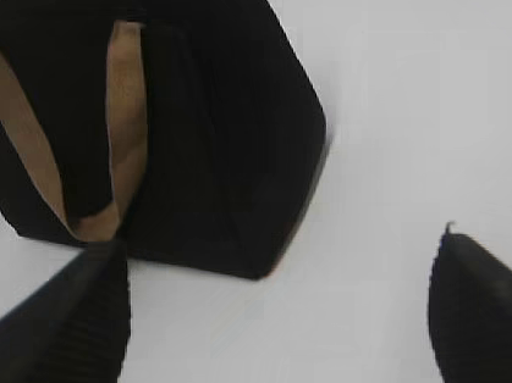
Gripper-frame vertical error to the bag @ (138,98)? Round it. Down by 4 centimetres
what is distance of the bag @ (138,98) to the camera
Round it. 36 centimetres
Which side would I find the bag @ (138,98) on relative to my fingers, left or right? Left
